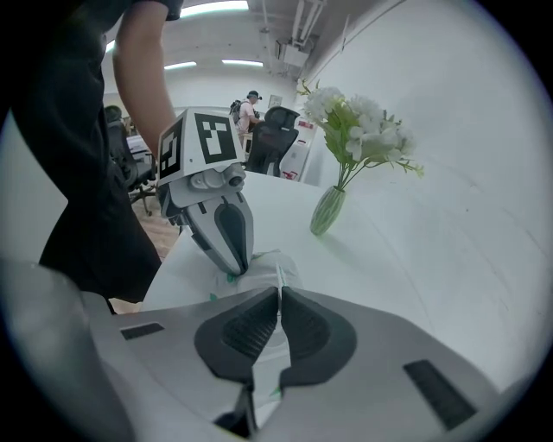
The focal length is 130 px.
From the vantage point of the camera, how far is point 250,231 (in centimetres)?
19.8

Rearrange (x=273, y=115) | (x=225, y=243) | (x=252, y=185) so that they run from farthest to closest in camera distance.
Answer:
(x=273, y=115)
(x=252, y=185)
(x=225, y=243)

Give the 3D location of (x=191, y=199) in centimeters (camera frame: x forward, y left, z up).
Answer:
(13.0, 9.9, 2.4)

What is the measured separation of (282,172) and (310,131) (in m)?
0.686

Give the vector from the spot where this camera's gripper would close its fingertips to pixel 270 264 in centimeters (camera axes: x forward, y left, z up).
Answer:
(8.8, 0.7, -1.4)

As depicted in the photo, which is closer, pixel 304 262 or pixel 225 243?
pixel 225 243

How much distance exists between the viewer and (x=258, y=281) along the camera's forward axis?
16.9cm

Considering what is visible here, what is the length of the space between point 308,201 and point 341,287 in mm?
346

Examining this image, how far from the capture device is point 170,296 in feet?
0.514

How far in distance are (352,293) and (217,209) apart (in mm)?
300

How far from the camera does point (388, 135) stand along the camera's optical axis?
0.118 m

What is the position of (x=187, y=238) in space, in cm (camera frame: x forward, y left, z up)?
(24.8, 19.7, -3.8)

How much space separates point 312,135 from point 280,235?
1783 millimetres

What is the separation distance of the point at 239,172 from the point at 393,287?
0.438 meters

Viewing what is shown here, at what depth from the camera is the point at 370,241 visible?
393 mm

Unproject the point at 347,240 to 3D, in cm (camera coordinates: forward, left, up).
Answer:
(37.2, -21.0, -5.9)

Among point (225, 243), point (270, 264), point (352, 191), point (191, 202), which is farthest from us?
point (352, 191)

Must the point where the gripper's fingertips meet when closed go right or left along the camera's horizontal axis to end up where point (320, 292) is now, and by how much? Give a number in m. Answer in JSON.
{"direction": "right", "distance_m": 0.086}

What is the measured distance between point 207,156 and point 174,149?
3.5 centimetres

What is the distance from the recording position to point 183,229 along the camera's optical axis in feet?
0.866

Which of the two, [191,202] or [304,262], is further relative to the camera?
[304,262]

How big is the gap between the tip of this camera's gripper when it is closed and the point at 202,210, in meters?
0.113

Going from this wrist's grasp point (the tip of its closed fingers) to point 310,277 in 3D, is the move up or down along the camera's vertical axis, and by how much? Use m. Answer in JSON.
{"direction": "down", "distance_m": 0.063}

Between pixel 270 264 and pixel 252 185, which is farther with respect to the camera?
pixel 252 185

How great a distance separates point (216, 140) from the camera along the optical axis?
0.126m

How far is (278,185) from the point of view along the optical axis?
570mm

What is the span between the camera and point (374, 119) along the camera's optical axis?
126 millimetres
